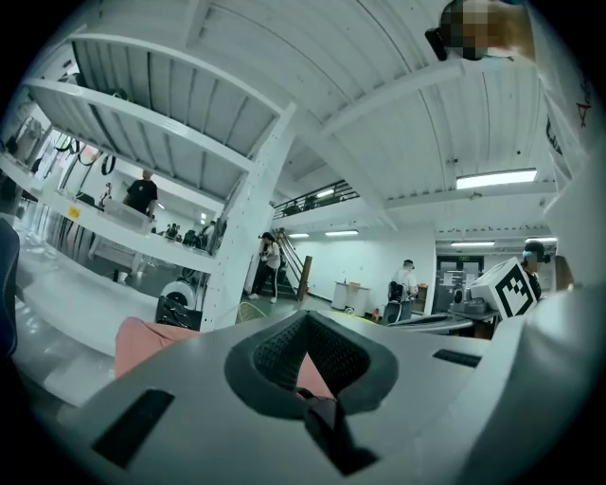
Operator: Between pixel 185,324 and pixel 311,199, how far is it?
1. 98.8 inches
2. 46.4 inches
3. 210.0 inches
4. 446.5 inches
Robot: 3.
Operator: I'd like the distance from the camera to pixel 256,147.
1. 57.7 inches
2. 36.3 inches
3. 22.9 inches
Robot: 2.
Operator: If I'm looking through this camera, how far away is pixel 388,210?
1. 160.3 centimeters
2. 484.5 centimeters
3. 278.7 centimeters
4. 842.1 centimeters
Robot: 3.
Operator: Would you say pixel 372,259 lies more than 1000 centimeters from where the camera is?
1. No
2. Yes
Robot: 1.
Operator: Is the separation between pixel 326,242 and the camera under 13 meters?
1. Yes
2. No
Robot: 1.
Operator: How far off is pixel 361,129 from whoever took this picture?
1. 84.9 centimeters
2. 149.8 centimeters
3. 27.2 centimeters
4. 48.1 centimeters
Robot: 2.
